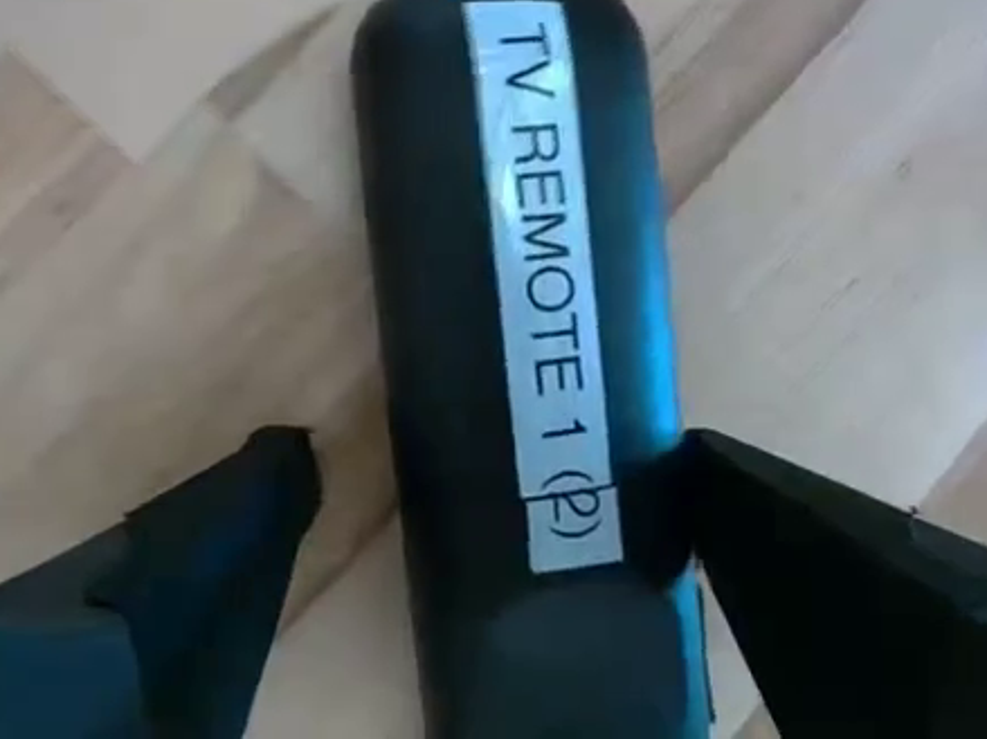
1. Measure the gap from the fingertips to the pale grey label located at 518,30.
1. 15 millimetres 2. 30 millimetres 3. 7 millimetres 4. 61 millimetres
4.
